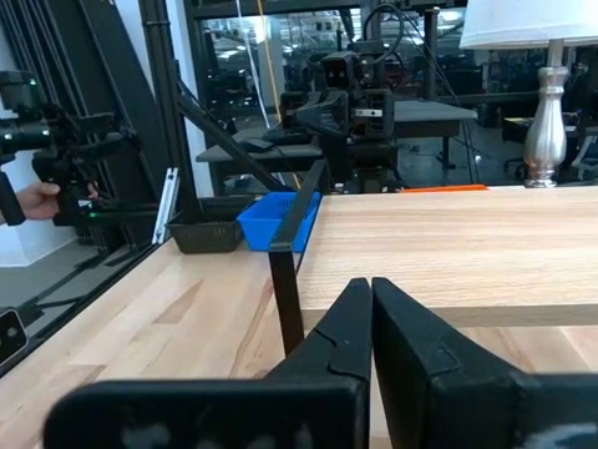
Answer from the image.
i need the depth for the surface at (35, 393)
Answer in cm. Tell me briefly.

It's roughly 38.6 centimeters from the lens.

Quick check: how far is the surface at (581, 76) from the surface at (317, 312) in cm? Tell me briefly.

Estimated: 256.7 centimeters.

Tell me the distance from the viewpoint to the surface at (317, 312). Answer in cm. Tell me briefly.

19.1 centimeters.

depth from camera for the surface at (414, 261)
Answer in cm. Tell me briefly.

It's about 23.1 centimeters away.

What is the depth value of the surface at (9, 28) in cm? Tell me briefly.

217.1 centimeters or so.

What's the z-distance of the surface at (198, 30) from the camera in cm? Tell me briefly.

Depth: 386.2 centimeters.

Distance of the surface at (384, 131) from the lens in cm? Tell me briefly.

The surface at (384, 131) sits about 58.8 centimeters away.

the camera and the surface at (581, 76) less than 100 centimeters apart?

No

